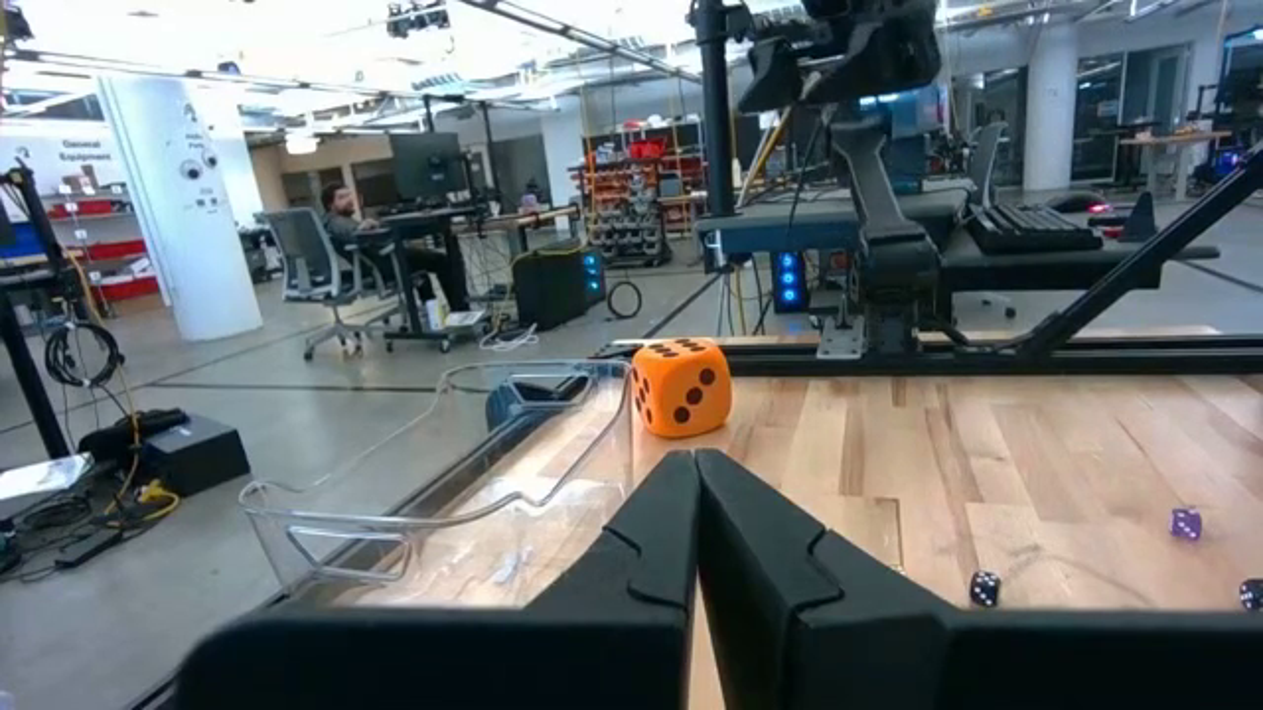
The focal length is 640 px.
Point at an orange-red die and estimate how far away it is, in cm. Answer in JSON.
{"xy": [681, 381], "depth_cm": 60.6}
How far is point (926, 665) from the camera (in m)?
0.038
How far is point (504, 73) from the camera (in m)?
5.294
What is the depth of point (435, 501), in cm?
54.6
